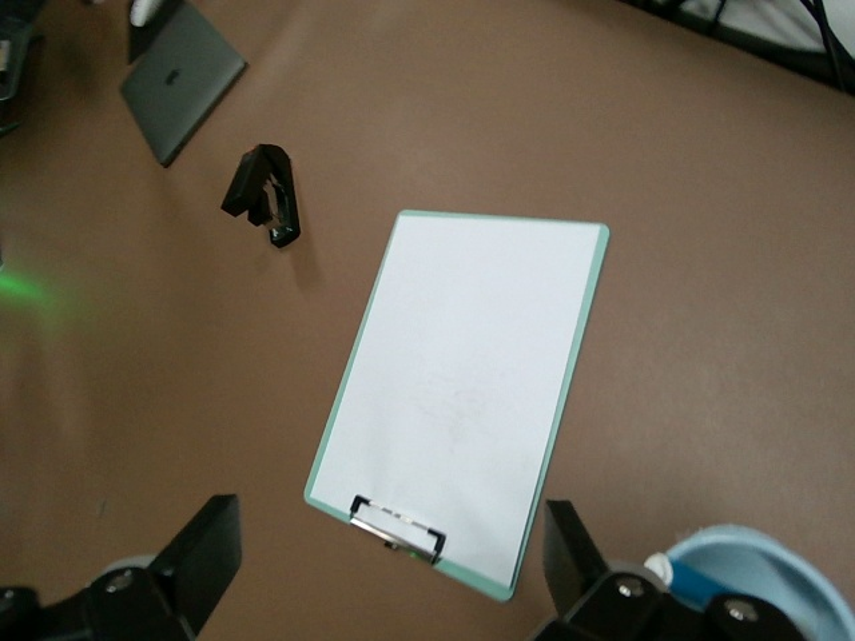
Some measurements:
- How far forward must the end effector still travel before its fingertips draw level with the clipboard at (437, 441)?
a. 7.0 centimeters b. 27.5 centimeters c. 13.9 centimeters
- b
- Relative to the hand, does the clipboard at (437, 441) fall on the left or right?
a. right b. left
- a
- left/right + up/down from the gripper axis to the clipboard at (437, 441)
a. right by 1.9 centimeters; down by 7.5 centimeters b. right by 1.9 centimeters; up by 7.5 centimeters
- a
